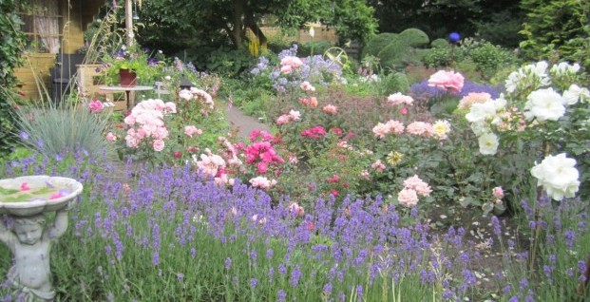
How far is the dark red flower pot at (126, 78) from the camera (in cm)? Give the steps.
Edge pixels: (127, 68), (127, 86)
Physical size ≈ 21.5 cm
Size in the image = 86 − 68 = 18 px
Focal length ≈ 590 px
Depth = focal length × physical size ÷ size in the image = 590 × 21.5 ÷ 18 = 704.7 cm
